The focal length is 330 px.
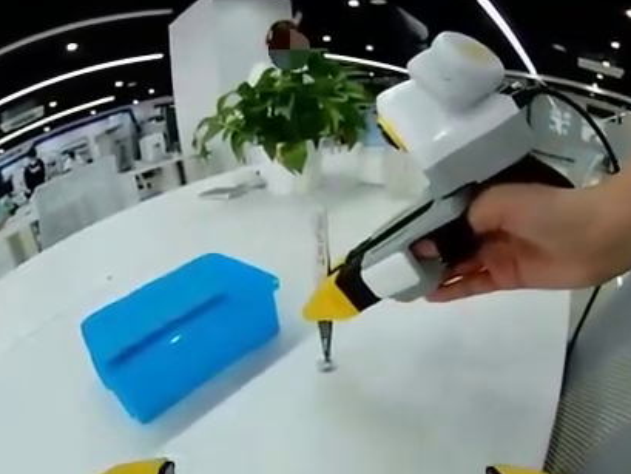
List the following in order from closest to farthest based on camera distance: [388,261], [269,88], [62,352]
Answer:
[388,261] < [62,352] < [269,88]

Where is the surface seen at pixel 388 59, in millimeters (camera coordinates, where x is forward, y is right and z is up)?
(4585, 1083, 2908)

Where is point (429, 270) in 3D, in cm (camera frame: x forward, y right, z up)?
(17.6, 6.5, -1.8)

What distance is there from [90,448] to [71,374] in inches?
4.62

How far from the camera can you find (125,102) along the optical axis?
154.85 inches

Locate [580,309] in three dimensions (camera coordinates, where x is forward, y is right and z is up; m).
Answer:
(0.259, 0.286, -0.061)

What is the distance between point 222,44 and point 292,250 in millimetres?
3249

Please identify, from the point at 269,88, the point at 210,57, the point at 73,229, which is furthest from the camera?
the point at 210,57

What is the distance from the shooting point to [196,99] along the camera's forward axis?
308.6 centimetres

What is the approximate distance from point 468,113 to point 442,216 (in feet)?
0.18

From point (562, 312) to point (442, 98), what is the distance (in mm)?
284

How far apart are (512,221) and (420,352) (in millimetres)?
150

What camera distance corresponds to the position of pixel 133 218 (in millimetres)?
798

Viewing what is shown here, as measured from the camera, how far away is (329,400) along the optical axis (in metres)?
0.21

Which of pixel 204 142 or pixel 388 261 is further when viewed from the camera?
pixel 204 142

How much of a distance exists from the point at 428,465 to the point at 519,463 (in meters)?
0.06

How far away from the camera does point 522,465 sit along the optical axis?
13.5 centimetres

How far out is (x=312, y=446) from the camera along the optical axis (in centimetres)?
17.6

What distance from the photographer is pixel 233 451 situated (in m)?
0.17

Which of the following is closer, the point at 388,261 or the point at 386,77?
the point at 388,261

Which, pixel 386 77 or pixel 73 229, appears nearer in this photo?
pixel 73 229

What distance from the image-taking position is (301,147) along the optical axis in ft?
2.17

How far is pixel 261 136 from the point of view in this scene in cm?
67.3
